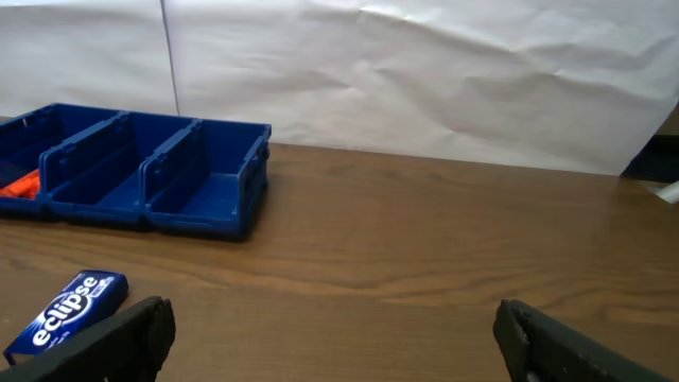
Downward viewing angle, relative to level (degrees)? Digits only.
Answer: 30
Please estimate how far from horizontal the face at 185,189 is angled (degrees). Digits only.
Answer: 88
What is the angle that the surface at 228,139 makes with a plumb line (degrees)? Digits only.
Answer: 3
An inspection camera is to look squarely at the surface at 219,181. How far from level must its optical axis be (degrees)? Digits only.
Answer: 88
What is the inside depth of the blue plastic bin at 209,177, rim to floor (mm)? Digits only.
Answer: 81
